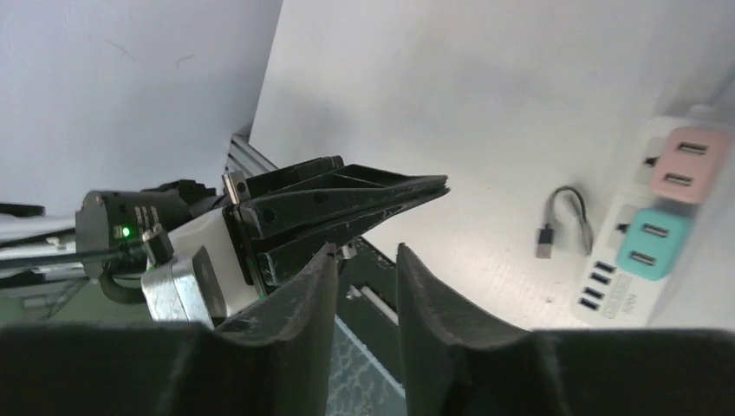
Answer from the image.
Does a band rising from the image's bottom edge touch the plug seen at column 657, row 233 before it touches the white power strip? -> no
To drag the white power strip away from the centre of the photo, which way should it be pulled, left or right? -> right
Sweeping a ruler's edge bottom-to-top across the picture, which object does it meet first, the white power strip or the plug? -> the white power strip
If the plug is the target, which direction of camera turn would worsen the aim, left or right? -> left
